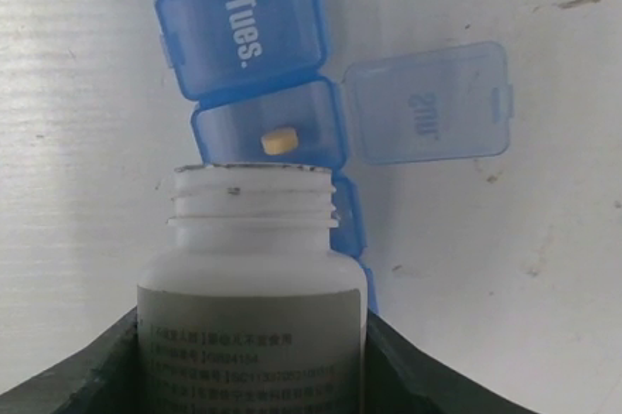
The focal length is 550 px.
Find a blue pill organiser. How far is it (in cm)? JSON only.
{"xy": [239, 4], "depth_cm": 13.0}
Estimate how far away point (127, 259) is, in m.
0.18
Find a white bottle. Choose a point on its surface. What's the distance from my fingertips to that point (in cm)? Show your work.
Where the fingertips would meet: pixel (254, 315), depth: about 14.9 cm
White bottle: pixel (252, 312), depth: about 10.0 cm
Forward = object depth - fingertip depth = 10.0 - 14.9 = -4.9 cm
Right of the fingertips: about 0.0 cm
Down from the fingertips: about -0.6 cm
Distance = sqrt(forward^2 + right^2 + down^2) = sqrt((-4.9)^2 + 0.0^2 + (-0.6)^2) = 4.9 cm
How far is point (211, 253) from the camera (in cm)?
10.7
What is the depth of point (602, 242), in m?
0.19
